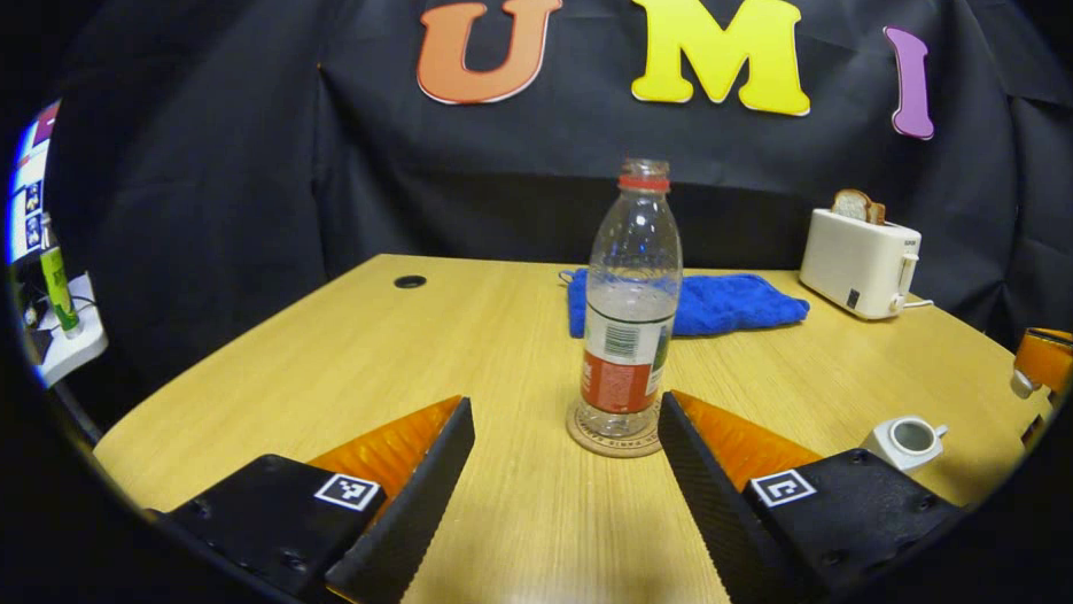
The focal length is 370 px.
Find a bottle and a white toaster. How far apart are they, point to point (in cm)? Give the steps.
Bottle: at (632, 293), depth ≈ 20.3 cm
White toaster: at (862, 255), depth ≈ 40.3 cm
Gap across the image ≈ 38.0 cm
Depth gap = 40.3 − 20.3 = 20.0 cm
Total distance = √(gap across the image² + depth gap²) = √(38.0² + 20.0²) = 42.9 cm
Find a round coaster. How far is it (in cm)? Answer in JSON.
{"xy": [622, 448], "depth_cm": 22.0}
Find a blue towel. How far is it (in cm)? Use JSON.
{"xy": [729, 301], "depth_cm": 44.5}
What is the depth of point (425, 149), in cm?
61.2
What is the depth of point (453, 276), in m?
0.556
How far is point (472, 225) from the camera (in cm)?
64.9
